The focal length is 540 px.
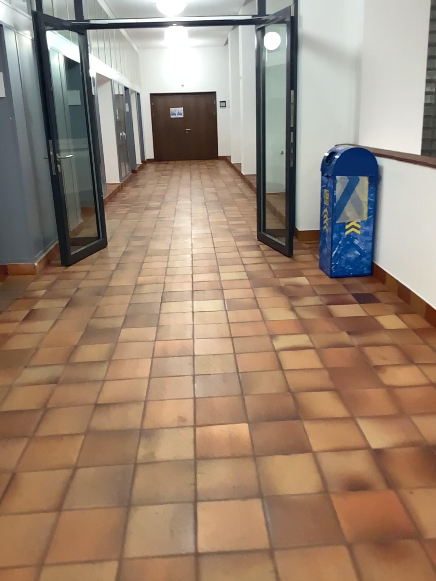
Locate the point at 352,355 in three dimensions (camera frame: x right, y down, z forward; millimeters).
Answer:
(785, 381, 3166)

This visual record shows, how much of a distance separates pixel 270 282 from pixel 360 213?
930mm

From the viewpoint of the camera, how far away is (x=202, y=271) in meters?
4.82

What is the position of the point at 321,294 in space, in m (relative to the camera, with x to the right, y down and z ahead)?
(0.81, 0.03, 4.22)

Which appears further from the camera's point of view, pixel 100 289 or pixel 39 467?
pixel 100 289

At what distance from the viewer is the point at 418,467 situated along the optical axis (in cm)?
219

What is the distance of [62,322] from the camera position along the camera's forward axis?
12.5 feet

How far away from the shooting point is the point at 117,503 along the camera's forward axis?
2.04m

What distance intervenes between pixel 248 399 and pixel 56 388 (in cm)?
102

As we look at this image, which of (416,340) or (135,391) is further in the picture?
(416,340)

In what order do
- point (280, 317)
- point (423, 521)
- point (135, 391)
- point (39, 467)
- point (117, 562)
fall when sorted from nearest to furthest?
point (117, 562) < point (423, 521) < point (39, 467) < point (135, 391) < point (280, 317)

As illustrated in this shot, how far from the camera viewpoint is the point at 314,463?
2.23 m

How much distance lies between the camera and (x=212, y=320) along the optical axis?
3.77 m

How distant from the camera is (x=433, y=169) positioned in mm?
3450

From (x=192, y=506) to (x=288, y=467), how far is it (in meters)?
0.43

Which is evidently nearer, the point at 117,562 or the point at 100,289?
the point at 117,562

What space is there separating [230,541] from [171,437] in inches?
26.7

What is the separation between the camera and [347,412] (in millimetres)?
2596

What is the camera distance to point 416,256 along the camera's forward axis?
3.83m

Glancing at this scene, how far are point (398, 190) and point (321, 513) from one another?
2.83 m

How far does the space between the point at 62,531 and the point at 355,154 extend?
3550 millimetres

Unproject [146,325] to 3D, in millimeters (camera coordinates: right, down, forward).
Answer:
(-493, 238, 3720)

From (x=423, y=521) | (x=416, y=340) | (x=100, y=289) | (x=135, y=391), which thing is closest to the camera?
(x=423, y=521)
